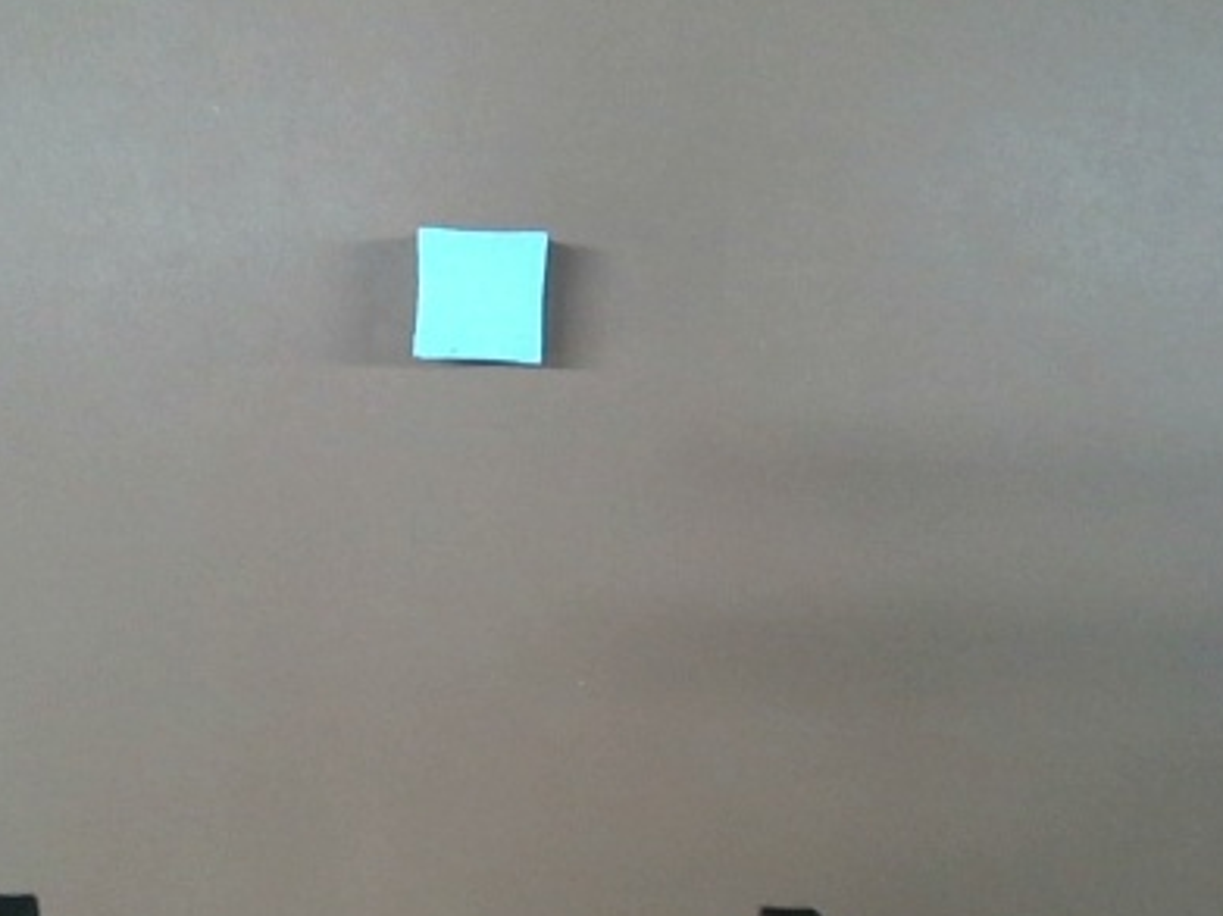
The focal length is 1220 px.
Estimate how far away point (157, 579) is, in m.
0.637
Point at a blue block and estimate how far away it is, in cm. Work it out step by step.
Pixel: (483, 279)
Endpoints: (477, 358), (484, 234)
Span in the image = √((484 − 477)² + (358 − 234)²) = 124 px
Actual span ≈ 5.6 cm
Depth = focal length × actual span ÷ span in the image = 1220 × 5.6 ÷ 124 = 55.1 cm
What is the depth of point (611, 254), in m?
0.606
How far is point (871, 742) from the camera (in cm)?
63.9
